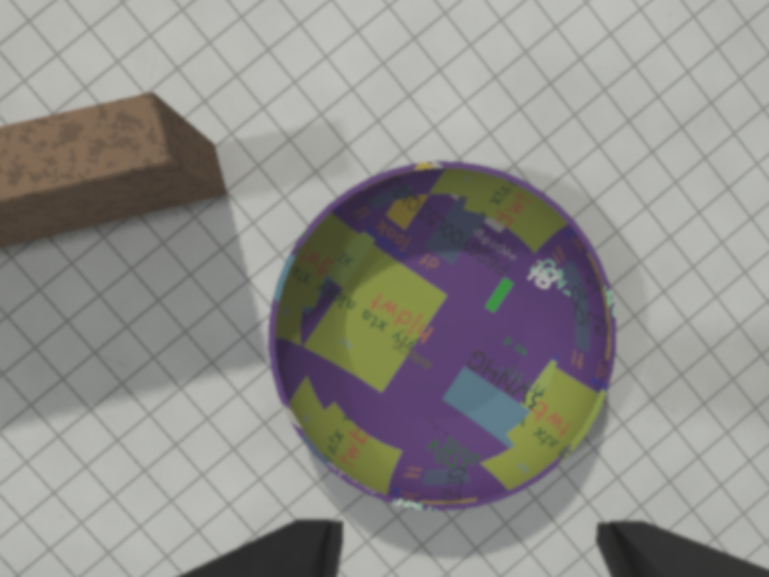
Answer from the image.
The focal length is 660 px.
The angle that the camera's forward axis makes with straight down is 2°.
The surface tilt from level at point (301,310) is 53°.
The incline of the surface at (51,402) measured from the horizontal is 0°.
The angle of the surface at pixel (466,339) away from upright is 90°.
